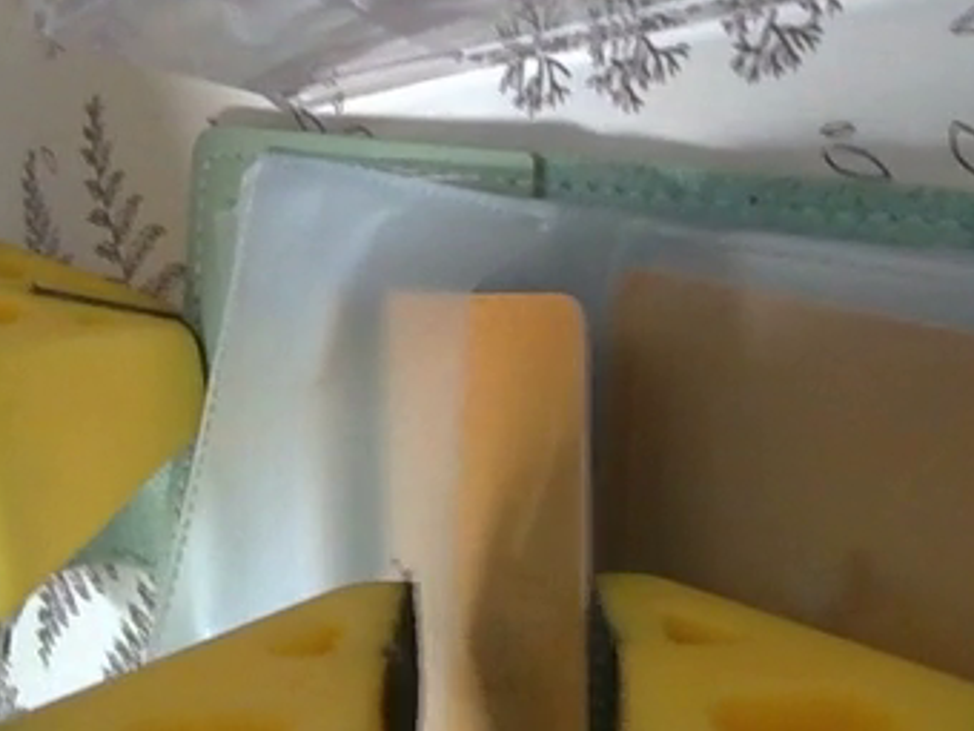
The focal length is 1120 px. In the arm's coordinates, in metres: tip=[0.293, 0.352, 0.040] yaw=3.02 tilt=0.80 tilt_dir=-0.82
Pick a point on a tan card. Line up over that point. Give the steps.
Tan card: pixel (482, 434)
Spot straight below the gripper: (503, 629)
Offset right in the picture: about 0.001 m
Offset up in the picture: about 0.017 m
Picture right, in the arm's axes = (cos(yaw), sin(yaw)) = (cos(3.02), sin(3.02)) = (-0.993, 0.121)
Picture up, in the arm's axes = (-sin(yaw), cos(yaw)) = (-0.121, -0.993)
Move = offset right * picture right + offset up * picture up = 0.001 * (-0.993, 0.121) + 0.017 * (-0.121, -0.993) = (-0.003, -0.017) m
New position = tip + move = (0.293, 0.352) + (-0.003, -0.017) = (0.290, 0.335) m
Distance to move = sqrt((-0.003)^2 + (-0.017)^2) = 0.017 m
Lined up before the move (within 0.02 m)? 0.017 < 0.02, so yes
